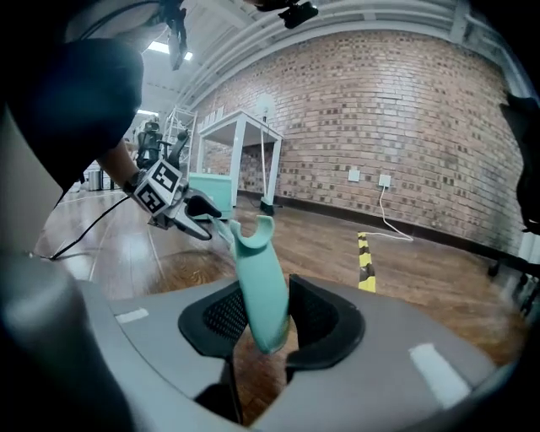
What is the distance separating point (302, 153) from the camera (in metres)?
1.180

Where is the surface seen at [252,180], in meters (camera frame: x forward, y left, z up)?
(1.596, 0.246, 0.437)

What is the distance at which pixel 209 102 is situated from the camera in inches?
85.33

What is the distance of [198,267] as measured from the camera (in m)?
0.257

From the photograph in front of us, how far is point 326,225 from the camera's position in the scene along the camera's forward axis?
76.1 centimetres

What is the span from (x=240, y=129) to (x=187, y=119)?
3262 mm

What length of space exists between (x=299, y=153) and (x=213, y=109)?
230.2cm

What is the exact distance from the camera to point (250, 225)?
599mm

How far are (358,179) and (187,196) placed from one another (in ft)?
3.767

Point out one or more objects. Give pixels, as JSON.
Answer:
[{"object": "teal grip", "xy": [254, 271]}]

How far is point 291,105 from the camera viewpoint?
1.166 m

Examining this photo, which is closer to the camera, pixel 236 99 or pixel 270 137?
pixel 270 137

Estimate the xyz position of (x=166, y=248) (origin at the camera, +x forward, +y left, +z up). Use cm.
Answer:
(30.2, 30.3, -9.9)

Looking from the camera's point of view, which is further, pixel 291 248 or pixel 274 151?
pixel 274 151

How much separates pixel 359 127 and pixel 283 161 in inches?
31.49

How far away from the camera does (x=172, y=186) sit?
0.231 meters

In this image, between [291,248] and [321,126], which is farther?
[321,126]

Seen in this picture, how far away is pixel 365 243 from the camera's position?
20.35 inches
